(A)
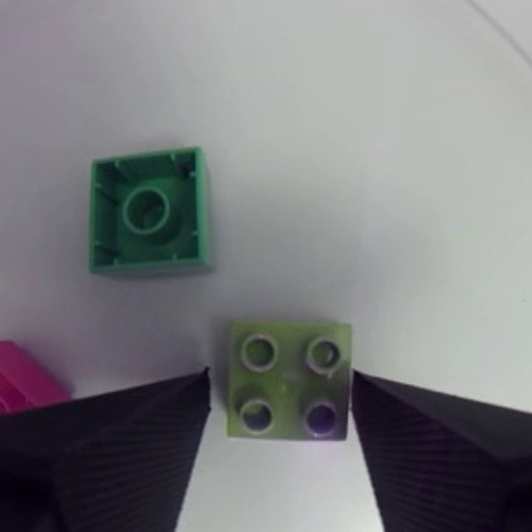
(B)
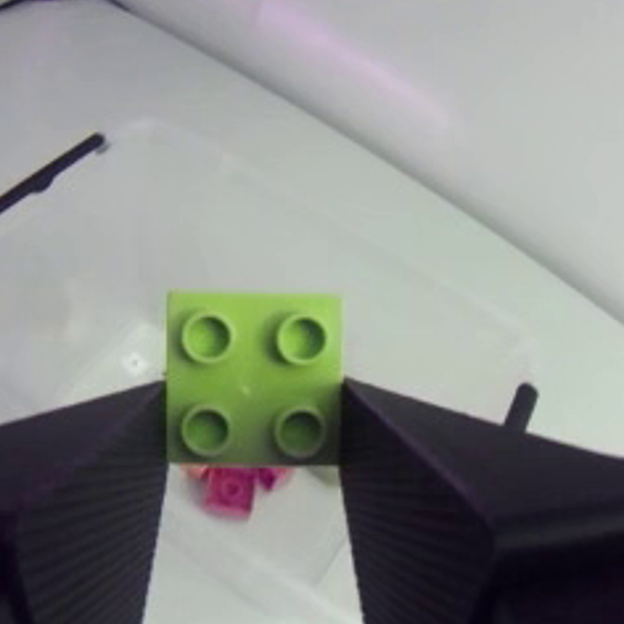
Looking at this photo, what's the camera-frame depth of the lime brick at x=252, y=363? 10.1 centimeters.
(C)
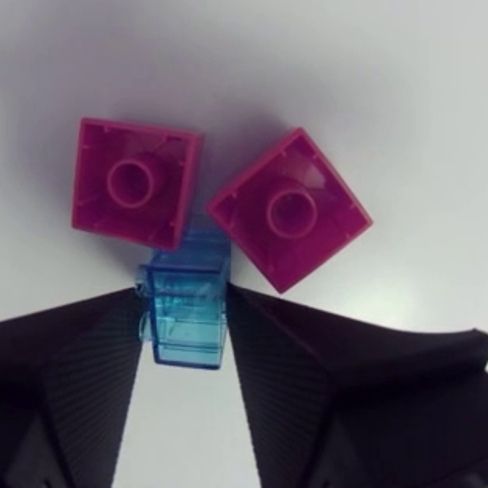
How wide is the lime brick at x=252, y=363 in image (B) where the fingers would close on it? 3.0 centimeters.
